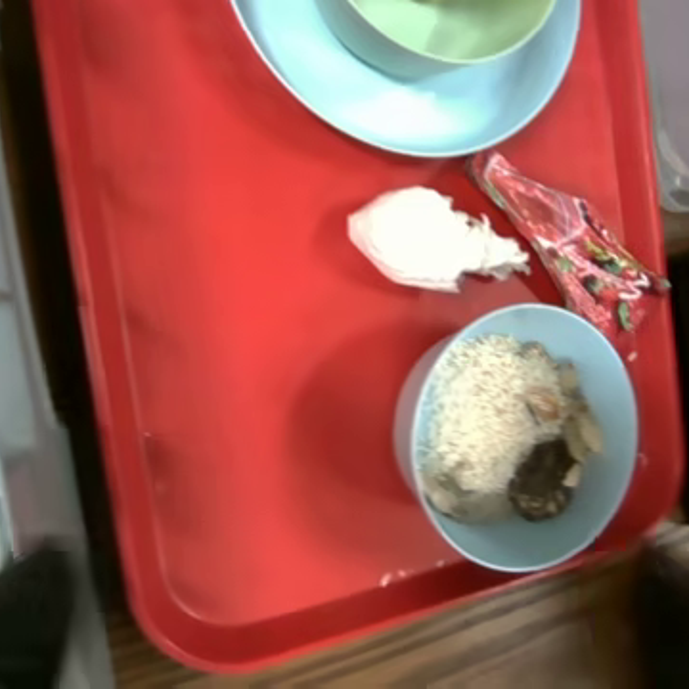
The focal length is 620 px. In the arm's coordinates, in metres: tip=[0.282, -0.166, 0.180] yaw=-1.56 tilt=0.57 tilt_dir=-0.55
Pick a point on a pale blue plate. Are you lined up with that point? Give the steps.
Pale blue plate: at (446, 115)
Where the gripper would land: (213, 428)
Error right in the image ~ 0.111 m
Error up in the image ~ 0.152 m
Image right, in the arm's axes = (cos(yaw), sin(yaw)) = (cos(-1.56), sin(-1.56)) = (0.011, -1.000)
Image up, in the arm's axes = (-sin(yaw), cos(yaw)) = (1.000, 0.011)
Move = error right * image right + error up * image up = 0.111 * (0.011, -1.000) + 0.152 * (1.000, 0.011) = (0.153, -0.109) m
Target = tip + move = (0.282, -0.166) + (0.153, -0.109) = (0.435, -0.275) m
Length of the move = sqrt(0.153**2 + (-0.109)**2) = 0.188 m
Lined up (within 0.02 m)? 0.188 >= 0.02, so no
